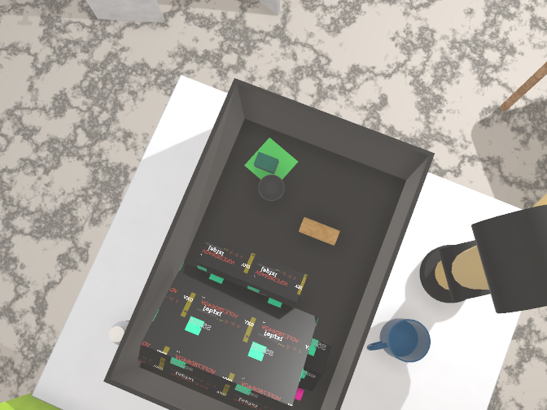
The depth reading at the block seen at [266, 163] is 1.31 m.
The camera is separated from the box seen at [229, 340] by 1.10 m.
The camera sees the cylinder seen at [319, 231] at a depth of 1.29 m.
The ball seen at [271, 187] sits 1.28 m from the camera.
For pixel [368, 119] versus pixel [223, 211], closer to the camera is pixel [223, 211].
